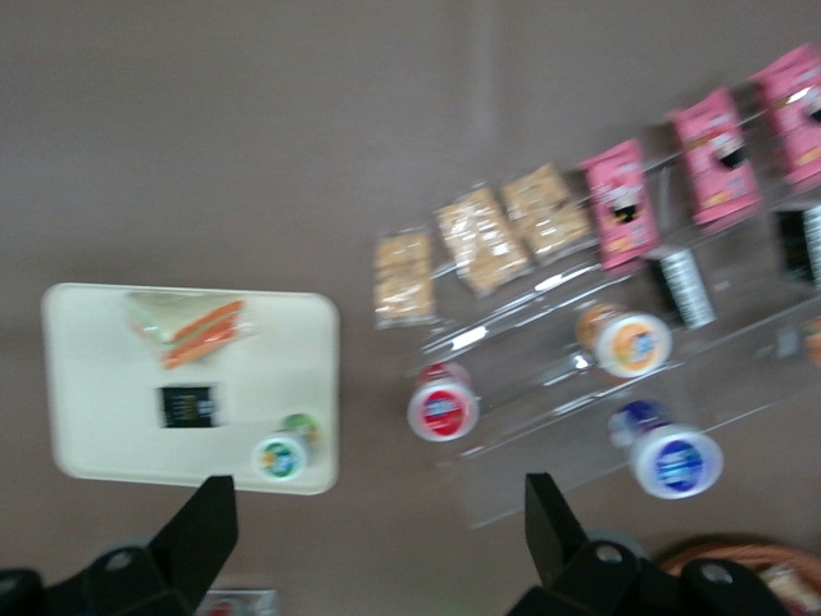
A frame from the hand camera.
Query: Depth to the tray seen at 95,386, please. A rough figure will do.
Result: Roughly 65 cm from the viewpoint.
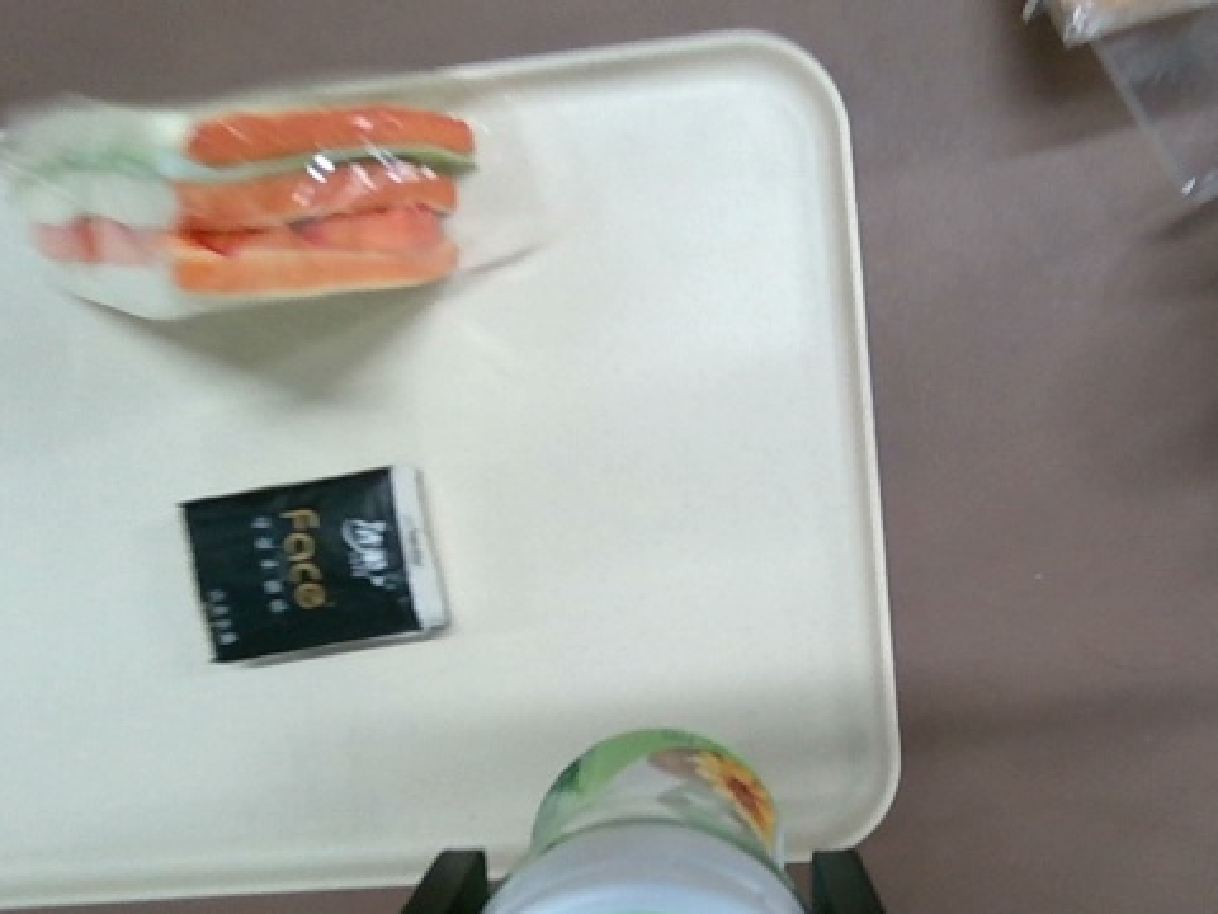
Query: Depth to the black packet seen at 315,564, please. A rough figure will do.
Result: Roughly 31 cm from the viewpoint.
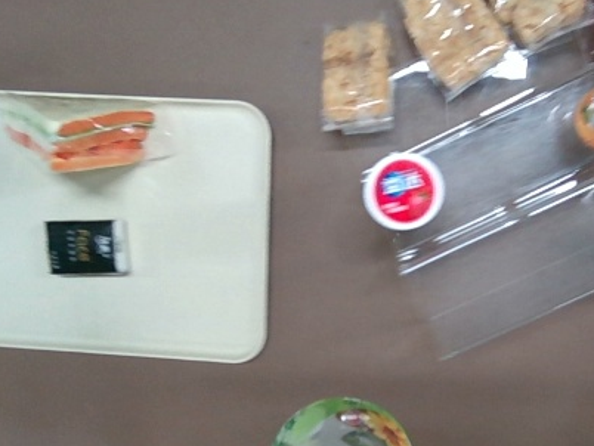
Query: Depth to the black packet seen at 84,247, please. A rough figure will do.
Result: Roughly 57 cm from the viewpoint.
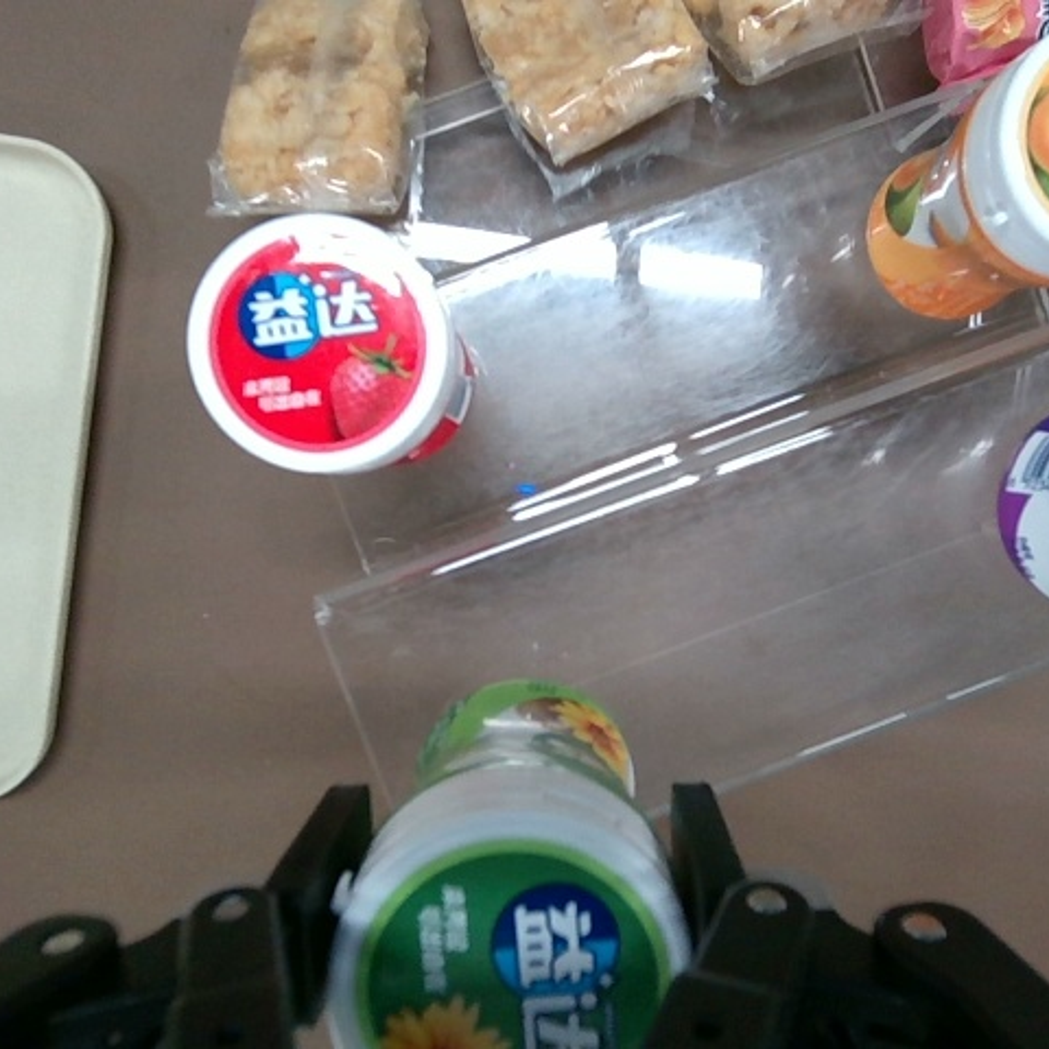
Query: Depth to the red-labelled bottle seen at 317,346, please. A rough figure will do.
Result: Roughly 18 cm from the viewpoint.
